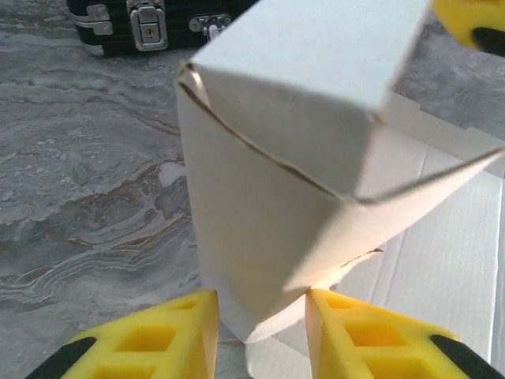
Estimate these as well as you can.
What's the depth of the paper box seen at <281, 99> in this frame? 45 millimetres.
How much reach is still needed along the approach axis to get level with the black case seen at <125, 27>? 195 millimetres.
Operator question: how far should I jog the arm left/right and up/down to center on the paper box seen at <281, 99>? Right by 3 millimetres, up by 64 millimetres.
